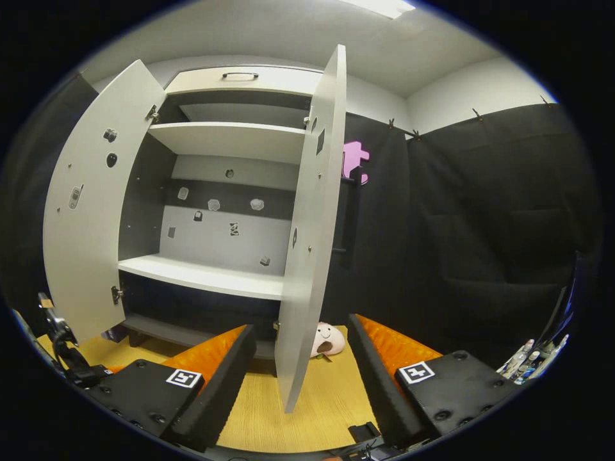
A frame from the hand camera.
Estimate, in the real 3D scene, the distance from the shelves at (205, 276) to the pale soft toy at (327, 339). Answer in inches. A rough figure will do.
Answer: approx 19 in
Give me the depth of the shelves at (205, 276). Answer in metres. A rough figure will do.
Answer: 0.50 m from the camera.
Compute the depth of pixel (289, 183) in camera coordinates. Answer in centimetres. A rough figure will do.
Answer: Pixel (289, 183) sits about 78 cm away.
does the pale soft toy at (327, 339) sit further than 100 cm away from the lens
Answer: no
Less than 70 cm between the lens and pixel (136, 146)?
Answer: yes
